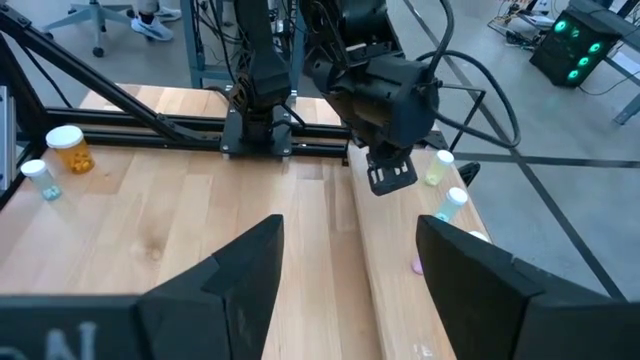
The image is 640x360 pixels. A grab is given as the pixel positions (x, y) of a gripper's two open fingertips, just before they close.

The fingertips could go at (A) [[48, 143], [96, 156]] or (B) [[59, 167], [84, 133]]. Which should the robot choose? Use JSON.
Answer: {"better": "A", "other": "blocked"}

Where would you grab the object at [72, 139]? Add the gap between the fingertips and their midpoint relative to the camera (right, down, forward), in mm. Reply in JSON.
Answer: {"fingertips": [[42, 151], [101, 147]], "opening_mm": 80, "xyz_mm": [-387, -42, 501]}

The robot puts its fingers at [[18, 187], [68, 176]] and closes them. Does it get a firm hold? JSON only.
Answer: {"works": true}

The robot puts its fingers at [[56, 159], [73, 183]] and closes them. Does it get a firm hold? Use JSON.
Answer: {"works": false, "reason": "slips"}

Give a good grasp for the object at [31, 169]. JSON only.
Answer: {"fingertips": [[18, 187], [68, 174]]}

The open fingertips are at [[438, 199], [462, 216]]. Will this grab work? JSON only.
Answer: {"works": true}

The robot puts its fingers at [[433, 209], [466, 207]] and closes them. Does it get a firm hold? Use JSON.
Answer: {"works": true}

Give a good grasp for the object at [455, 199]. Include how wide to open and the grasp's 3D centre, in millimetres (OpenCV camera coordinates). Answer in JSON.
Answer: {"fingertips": [[435, 199], [465, 215]], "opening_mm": 47, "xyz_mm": [192, 46, 472]}

